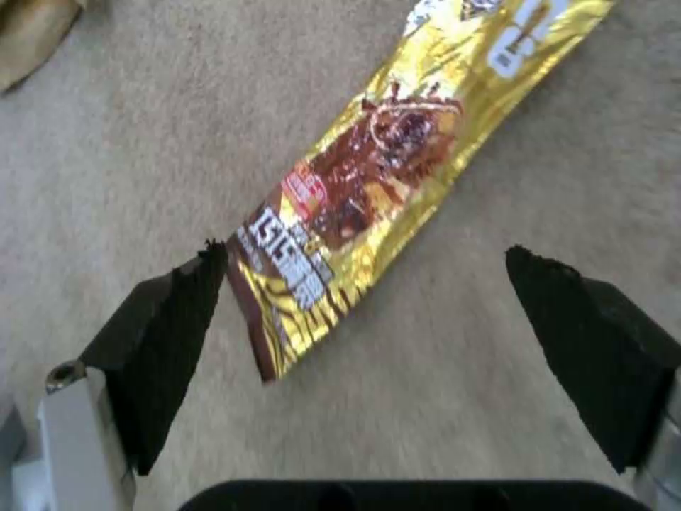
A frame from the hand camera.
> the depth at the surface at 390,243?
Around 17.4 cm
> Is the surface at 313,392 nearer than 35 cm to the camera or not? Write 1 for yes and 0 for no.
1
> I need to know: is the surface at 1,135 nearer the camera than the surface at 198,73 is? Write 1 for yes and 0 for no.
0
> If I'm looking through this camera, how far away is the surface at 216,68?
Around 23.2 cm
